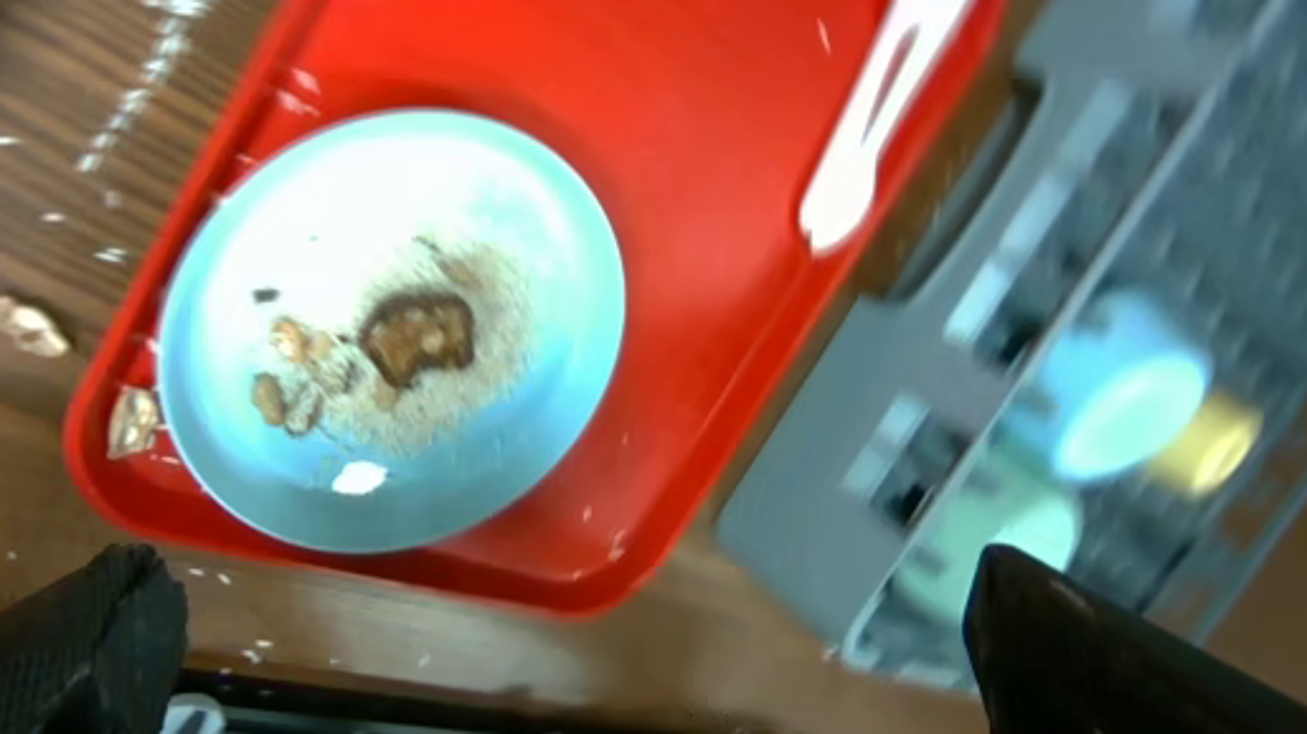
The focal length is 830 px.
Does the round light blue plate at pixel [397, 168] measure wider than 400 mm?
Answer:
no
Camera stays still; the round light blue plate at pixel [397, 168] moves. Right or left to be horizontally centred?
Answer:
right
